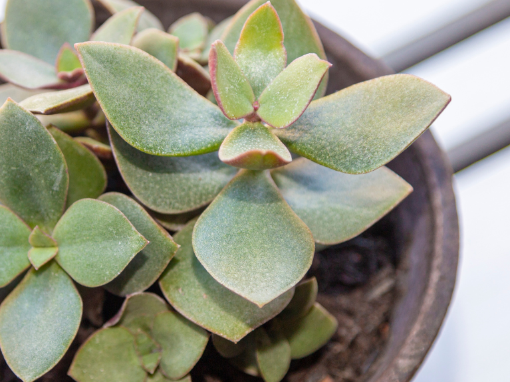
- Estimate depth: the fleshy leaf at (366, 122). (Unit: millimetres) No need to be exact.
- about 197 mm
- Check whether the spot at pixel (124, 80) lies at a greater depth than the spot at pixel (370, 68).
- no
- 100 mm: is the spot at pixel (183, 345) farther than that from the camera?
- yes
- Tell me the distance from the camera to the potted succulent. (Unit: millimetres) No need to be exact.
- about 201 mm
